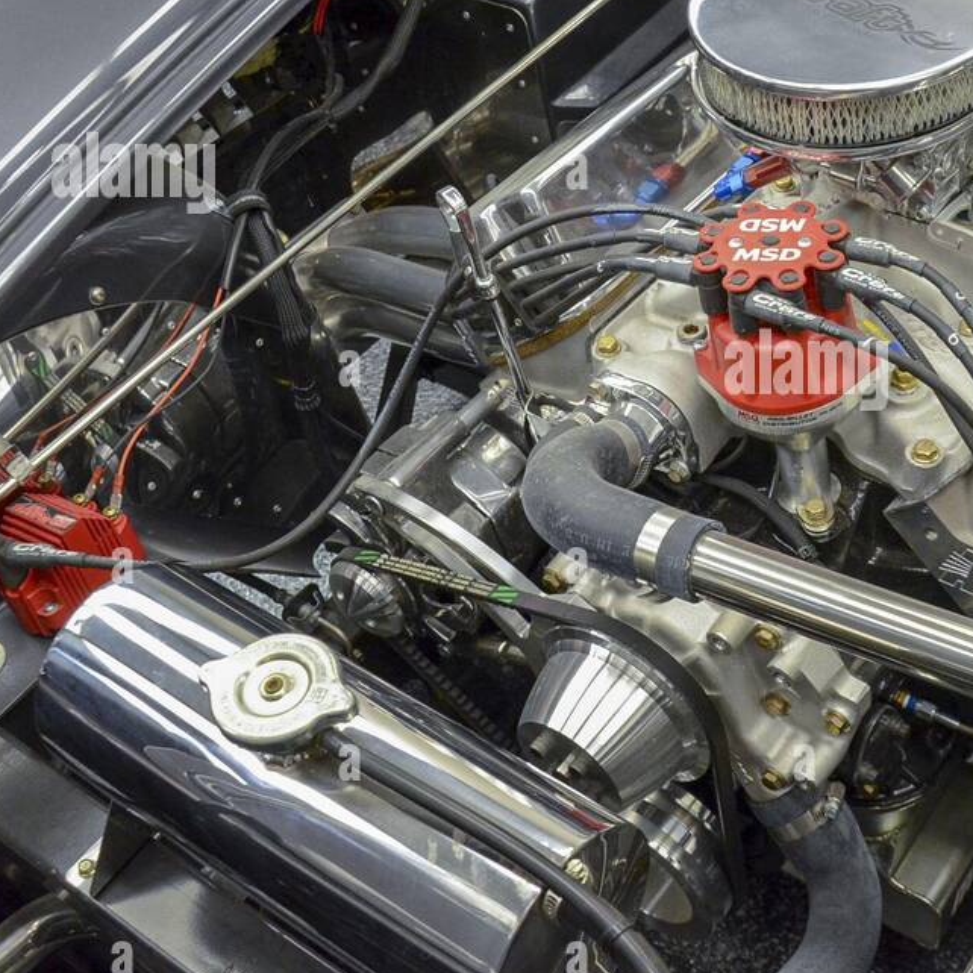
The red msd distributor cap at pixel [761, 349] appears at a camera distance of 1.24 m.
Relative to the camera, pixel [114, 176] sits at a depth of 1.28 m.
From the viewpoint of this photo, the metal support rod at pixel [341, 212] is 1.37 m away.
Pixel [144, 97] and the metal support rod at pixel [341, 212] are 0.14 m apart.
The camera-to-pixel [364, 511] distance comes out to 1.34 m.
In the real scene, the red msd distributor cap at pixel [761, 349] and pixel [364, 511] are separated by 0.29 m, point to point.
